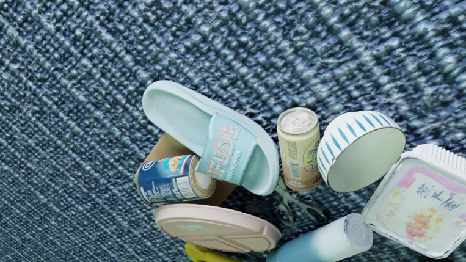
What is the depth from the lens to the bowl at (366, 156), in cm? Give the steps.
Edges: (317, 151), (403, 151)
Actual size across the line of sight ≈ 11.2 cm
Size in pixels = 403 - 317 = 86 px
Focal length ≈ 560 px
Depth = focal length · actual size / size in pixels = 560 · 11.2 / 86 = 72.9 cm
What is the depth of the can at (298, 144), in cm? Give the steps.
Edges: (296, 107), (304, 191)
Actual size across the line of sight ≈ 12.1 cm
Size in pixels = √((304 - 296)² + (191 - 107)²) = 84 px
Depth = focal length · actual size / size in pixels = 560 · 12.1 / 84 = 80.7 cm
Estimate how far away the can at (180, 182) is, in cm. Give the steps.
Edges: (136, 188), (215, 179)
Actual size across the line of sight ≈ 12.8 cm
Size in pixels = √((215 - 136)² + (188 - 179)²) = 80 px
Depth = focal length · actual size / size in pixels = 560 · 12.8 / 80 = 89.6 cm
